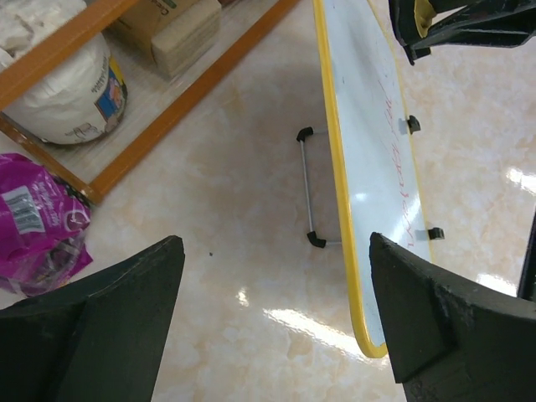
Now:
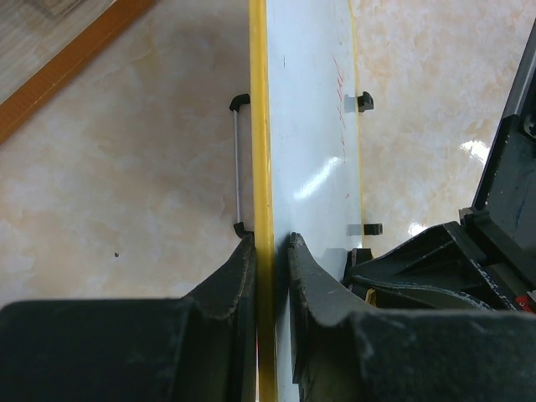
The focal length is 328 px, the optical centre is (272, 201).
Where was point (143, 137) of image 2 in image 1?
[231, 161]
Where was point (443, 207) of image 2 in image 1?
[503, 216]
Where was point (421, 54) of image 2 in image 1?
[461, 83]
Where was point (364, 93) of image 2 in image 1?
[410, 116]
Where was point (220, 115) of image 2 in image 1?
[290, 142]
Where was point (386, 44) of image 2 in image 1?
[427, 78]
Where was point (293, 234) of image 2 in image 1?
moved
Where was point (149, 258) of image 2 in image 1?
[236, 257]
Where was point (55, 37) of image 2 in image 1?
[170, 92]
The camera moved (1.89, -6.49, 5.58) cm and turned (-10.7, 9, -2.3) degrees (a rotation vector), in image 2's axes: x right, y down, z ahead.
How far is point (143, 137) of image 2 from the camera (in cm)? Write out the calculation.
Same point in image 1: (231, 161)
Lens distortion: small
Without the rotation = (231, 161) rotated by (10.7, -9, 2.3) degrees = (177, 91)
Disparity in y = 91 − 137 = -46 px
Pixels from centre = 91 − 201 = -110 px
Depth = (focal length × move down − pixels from centre × move ahead) / disparity = (328 × (-6.49) − (-110) × 5.58) / (-46) = (-2128.72 − (-613.8)) / (-46) = -1514.92 / (-46) = 32.9 cm
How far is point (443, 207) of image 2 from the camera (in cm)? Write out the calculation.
Same point in image 1: (503, 216)
Lens distortion: small
Without the rotation = (503, 216) rotated by (10.7, -9, 2.3) degrees = (435, 163)
Disparity in y = 163 − 207 = -44 px
Pixels from centre = 163 − 201 = -38 px
Depth = (focal length × move down − pixels from centre × move ahead) / disparity = (328 × (-6.49) − (-38) × 5.58) / (-44) = (-2128.72 − (-212.04)) / (-44) = -1916.68 / (-44) = 43.6 cm
